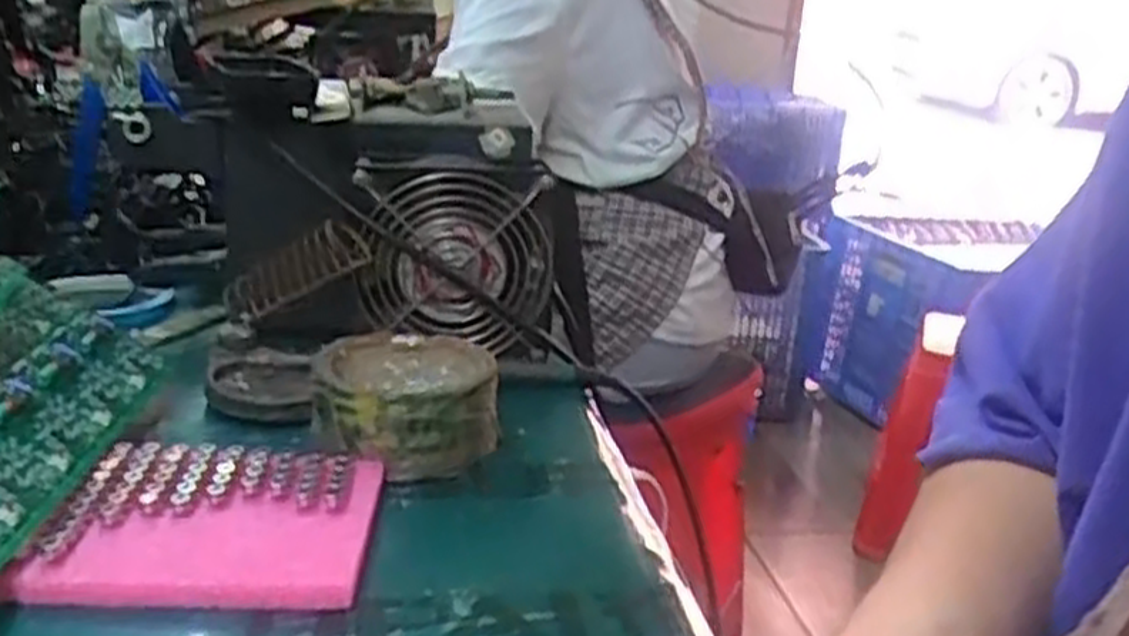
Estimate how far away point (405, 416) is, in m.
0.52
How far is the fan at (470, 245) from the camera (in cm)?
63.4
